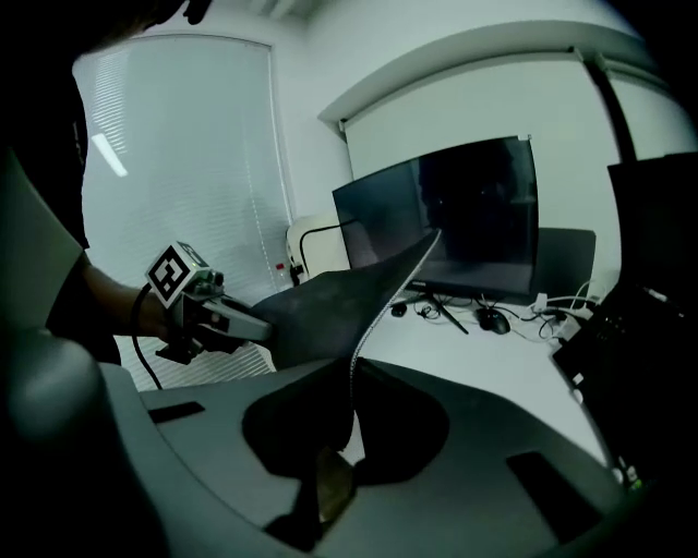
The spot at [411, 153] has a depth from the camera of 64.3 centimetres.
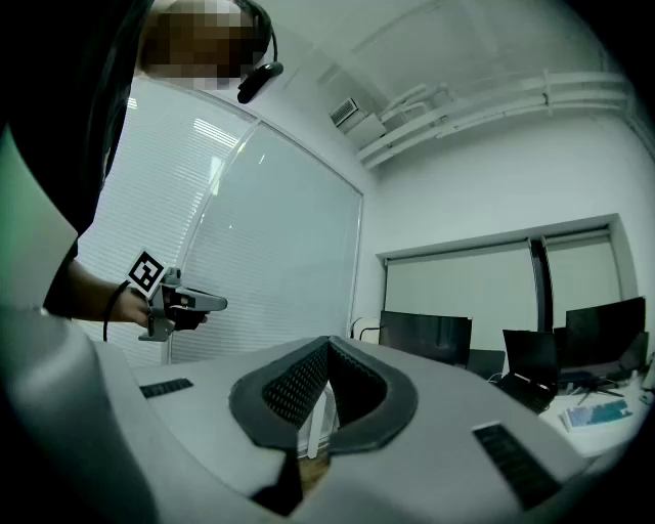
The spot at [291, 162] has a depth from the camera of 103.9 centimetres.
